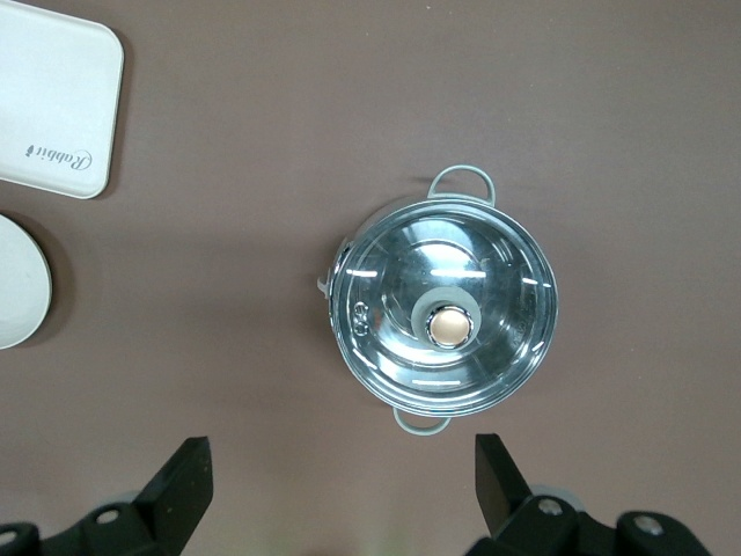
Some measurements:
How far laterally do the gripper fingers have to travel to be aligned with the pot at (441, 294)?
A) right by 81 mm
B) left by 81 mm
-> A)
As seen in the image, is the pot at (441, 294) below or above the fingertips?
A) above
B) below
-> A)
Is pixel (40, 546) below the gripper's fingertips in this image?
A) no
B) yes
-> B)
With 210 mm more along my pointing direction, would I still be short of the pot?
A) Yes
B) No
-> A)
